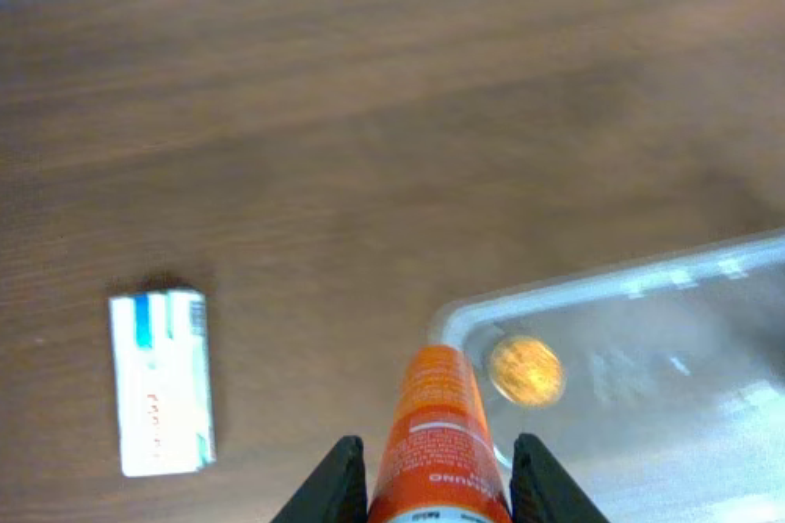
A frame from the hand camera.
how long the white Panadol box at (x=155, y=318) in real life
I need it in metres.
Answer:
Best guess, 0.123 m.
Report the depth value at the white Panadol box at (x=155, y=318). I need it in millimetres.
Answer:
That's 348 mm.
